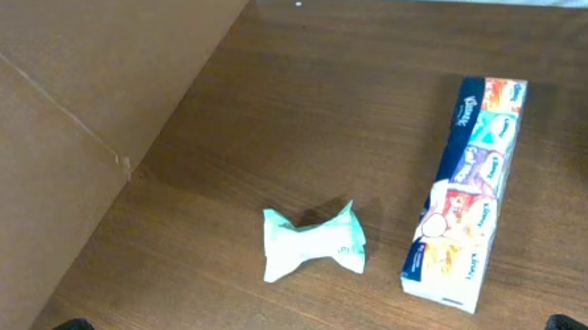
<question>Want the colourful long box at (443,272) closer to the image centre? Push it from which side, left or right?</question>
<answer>Right.</answer>
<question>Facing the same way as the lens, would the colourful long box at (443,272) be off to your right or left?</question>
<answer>Right.</answer>
